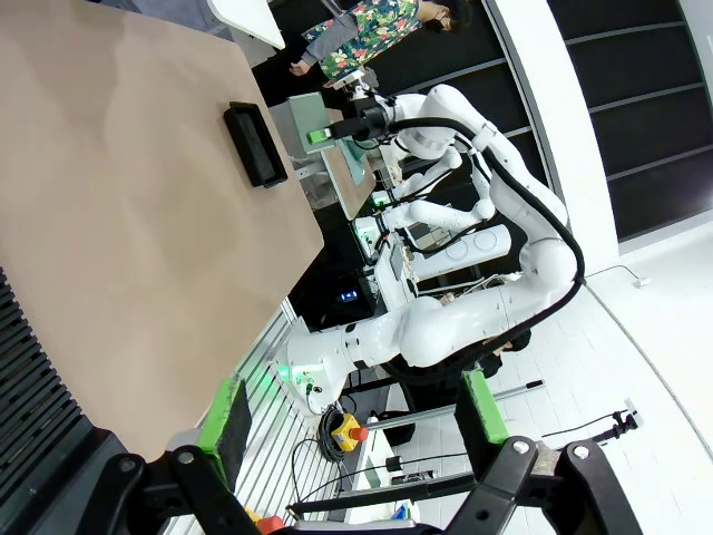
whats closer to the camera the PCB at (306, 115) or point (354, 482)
the PCB at (306, 115)
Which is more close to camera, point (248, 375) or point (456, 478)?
point (456, 478)
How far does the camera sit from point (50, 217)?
316 mm
